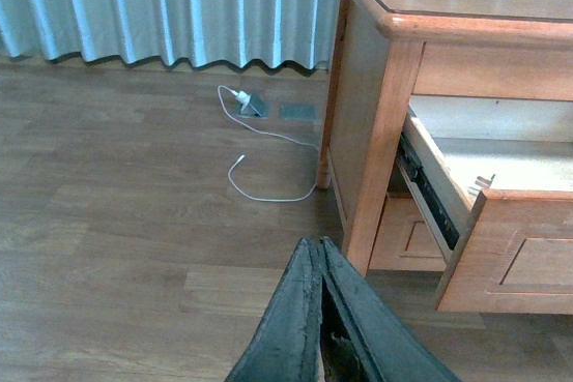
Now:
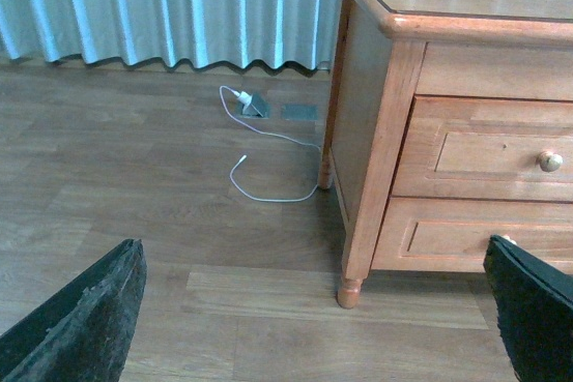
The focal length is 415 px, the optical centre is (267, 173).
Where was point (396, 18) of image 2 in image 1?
[394, 17]
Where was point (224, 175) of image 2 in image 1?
[222, 175]
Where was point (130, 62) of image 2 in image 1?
[128, 61]
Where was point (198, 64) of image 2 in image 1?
[196, 63]
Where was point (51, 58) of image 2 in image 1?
[50, 56]
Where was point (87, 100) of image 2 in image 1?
[85, 100]
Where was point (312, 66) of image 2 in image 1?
[310, 66]
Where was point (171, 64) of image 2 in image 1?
[170, 63]
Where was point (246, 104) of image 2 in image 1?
[244, 103]
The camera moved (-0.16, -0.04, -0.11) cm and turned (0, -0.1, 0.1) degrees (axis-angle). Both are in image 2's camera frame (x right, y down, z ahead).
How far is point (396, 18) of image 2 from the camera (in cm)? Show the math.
Same point in image 1: (394, 17)
Lens distortion: small
Without the rotation = (394, 17) rotated by (0, 0.1, -0.1) degrees = (395, 17)
Parallax in x = 395 - 396 = -1 px, too small to triangulate
Estimated depth ≈ 42.6 cm
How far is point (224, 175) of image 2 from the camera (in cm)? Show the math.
Same point in image 1: (222, 175)
Lens distortion: small
Without the rotation = (222, 175) rotated by (0, 0.1, -0.1) degrees = (223, 175)
Parallax in x = 223 - 224 = -1 px, too small to triangulate
Estimated depth ≈ 107.9 cm
